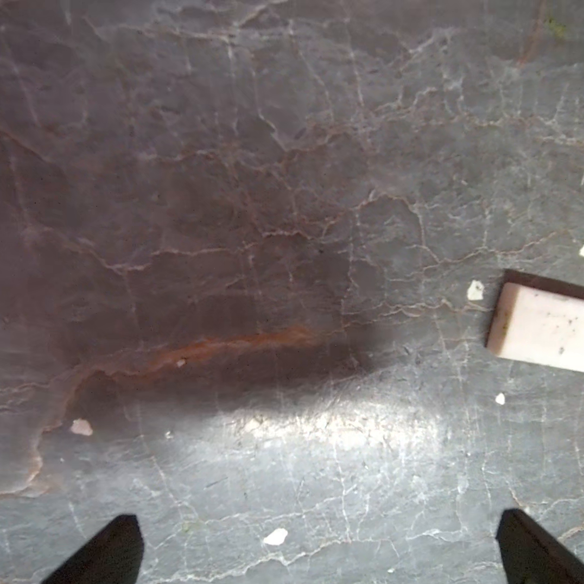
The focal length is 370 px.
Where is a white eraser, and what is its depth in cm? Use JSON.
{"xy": [548, 329], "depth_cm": 13.1}
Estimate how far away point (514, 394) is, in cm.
14.7
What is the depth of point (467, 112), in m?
0.120
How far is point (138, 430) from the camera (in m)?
0.125
